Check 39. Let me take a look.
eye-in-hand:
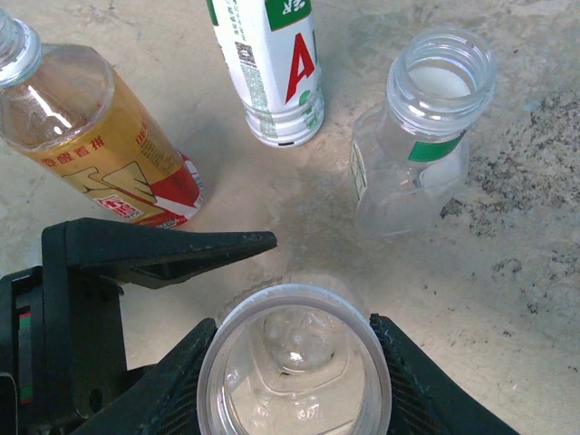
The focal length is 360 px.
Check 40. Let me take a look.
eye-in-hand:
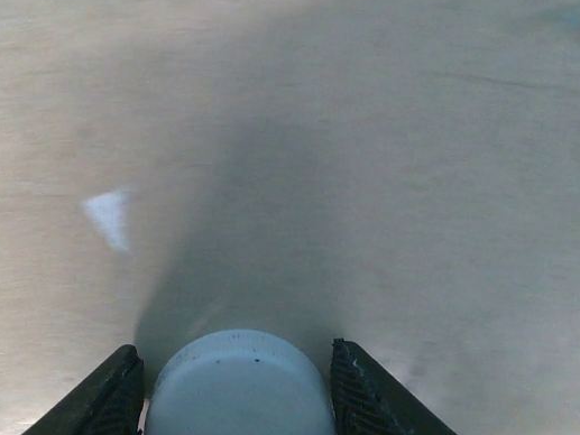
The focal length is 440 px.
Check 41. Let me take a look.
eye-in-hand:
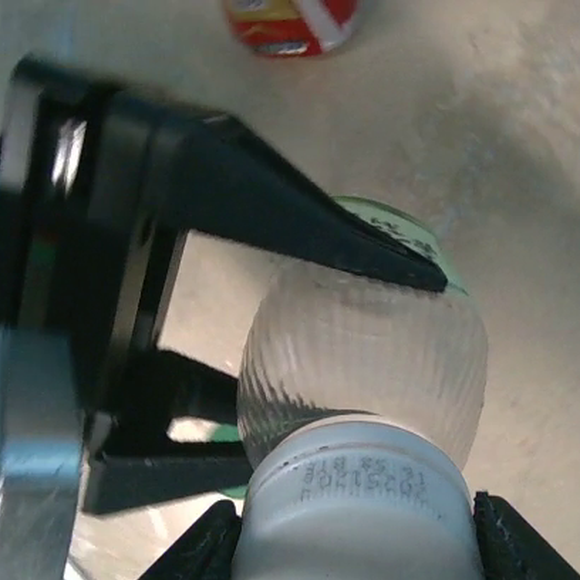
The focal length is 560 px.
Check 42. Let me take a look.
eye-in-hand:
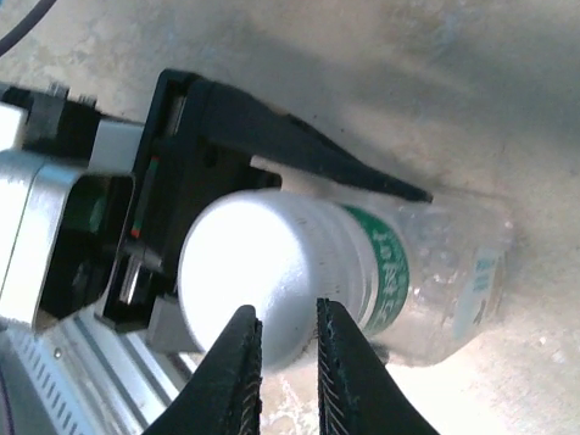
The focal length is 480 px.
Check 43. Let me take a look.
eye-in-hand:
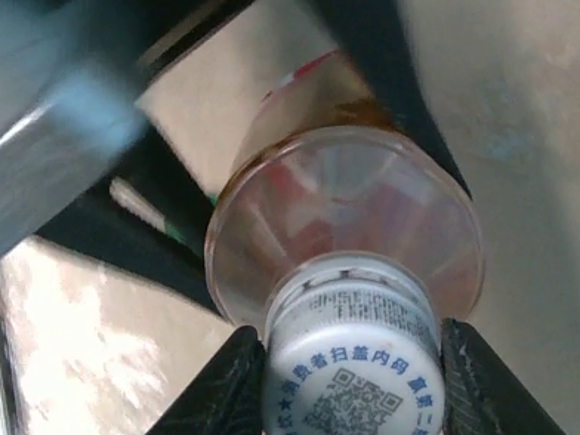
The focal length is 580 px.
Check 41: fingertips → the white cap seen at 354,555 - 0.018 metres
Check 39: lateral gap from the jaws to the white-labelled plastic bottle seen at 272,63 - 0.014 metres left
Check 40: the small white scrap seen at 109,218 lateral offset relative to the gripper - 0.028 metres left
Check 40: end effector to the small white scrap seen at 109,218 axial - 0.015 metres
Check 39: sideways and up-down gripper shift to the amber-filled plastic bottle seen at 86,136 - 0.103 metres left, 0.027 metres up
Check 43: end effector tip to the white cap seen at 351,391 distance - 0.009 metres
